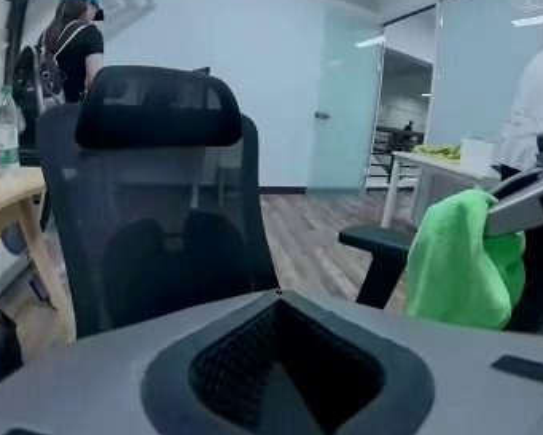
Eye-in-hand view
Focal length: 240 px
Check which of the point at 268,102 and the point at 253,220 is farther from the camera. point at 268,102
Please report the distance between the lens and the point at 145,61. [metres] 2.07
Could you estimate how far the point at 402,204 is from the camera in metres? 2.98
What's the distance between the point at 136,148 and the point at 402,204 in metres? 3.23
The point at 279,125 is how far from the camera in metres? 2.70
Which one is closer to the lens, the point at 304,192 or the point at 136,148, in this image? point at 136,148
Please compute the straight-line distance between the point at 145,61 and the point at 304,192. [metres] 2.47
